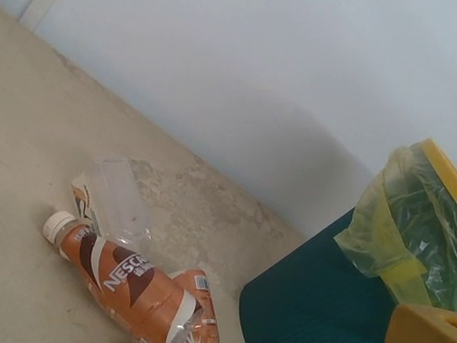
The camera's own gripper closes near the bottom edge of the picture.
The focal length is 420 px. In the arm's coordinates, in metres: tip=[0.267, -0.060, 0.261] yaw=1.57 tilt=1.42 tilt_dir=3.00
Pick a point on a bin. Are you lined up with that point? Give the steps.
Bin: pixel (326, 328)
Where the gripper would land if lowered vertically: below the picture
Gap right in the picture ≈ 0.352 m
Gap up in the picture ≈ 0.209 m
Picture right, in the arm's axes = (cos(yaw), sin(yaw)) = (cos(1.57), sin(1.57)) = (0.001, 1.000)
Picture up, in the arm's axes = (-sin(yaw), cos(yaw)) = (-1.000, 0.001)
Move = gap right · picture right + gap up · picture up = 0.352 · (0.001, 1.000) + 0.209 · (-1.000, 0.001) = (-0.209, 0.352) m
Goal = tip + move = (0.267, -0.060) + (-0.209, 0.352) = (0.058, 0.292) m
Length of the move = √((-0.209)² + 0.352²) = 0.409 m
Lined up (within 0.02 m)? 0.409 ≥ 0.02, so no
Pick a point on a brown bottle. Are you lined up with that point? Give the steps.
Brown bottle: pixel (126, 286)
Where the gripper would land if lowered vertically: below the picture
Gap right in the picture ≈ 0.109 m
Gap up in the picture ≈ 0.165 m
Picture right, in the arm's axes = (cos(yaw), sin(yaw)) = (cos(1.57), sin(1.57)) = (0.001, 1.000)
Picture up, in the arm's axes = (-sin(yaw), cos(yaw)) = (-1.000, 0.001)
Move = gap right · picture right + gap up · picture up = 0.109 · (0.001, 1.000) + 0.165 · (-1.000, 0.001) = (-0.165, 0.109) m
Goal = tip + move = (0.267, -0.060) + (-0.165, 0.109) = (0.102, 0.049) m
Length of the move = √((-0.165)² + 0.109²) = 0.198 m
Lined up (within 0.02 m)? 0.198 ≥ 0.02, so no
